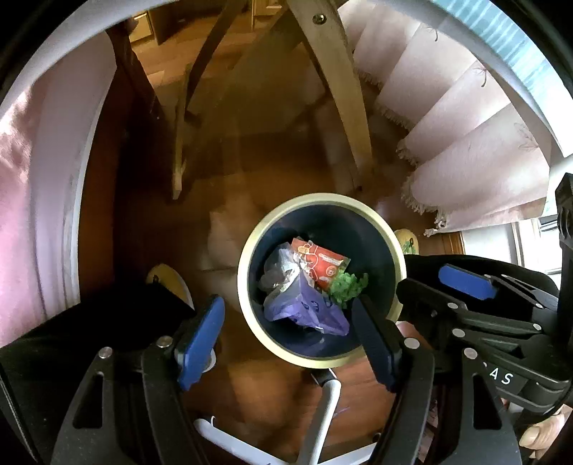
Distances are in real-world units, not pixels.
Compute the norm of the vector from the spot at pixel [213, 310] to the spot at pixel [178, 244]. Tell me briefly. -> About 0.460 m.
Compute the norm of the vector from the spot at pixel [314, 121] to the spot at pixel [444, 101]. Tell me briefly. -> About 0.405 m.
Compute the norm of the vector from the spot at pixel [292, 430] to the spot at pixel [277, 344]. Tell me briefly. -> About 0.443 m.
Depth reading at the spot at pixel [314, 121]? Answer in a sentence. -> That's 0.612 m.
ok so the spot at pixel [213, 310] and the spot at pixel [178, 244], which one is further away from the camera in this shot
Answer in a sentence. -> The spot at pixel [178, 244] is the farther one.
does the spot at pixel [316, 135] sit further than 0.3 m away from the lens
Reply YES or NO. -> YES
